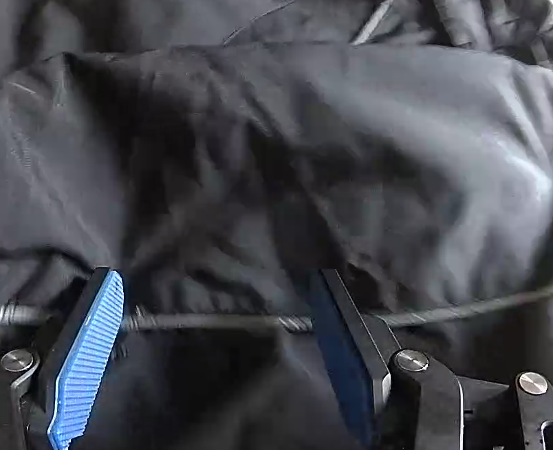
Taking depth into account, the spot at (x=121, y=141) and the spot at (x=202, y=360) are 7.2 cm apart.
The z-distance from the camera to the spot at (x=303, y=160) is 13.3 cm.
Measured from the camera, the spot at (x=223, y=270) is 13.0 cm away.
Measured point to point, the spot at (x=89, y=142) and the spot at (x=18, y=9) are 7.6 cm apart.
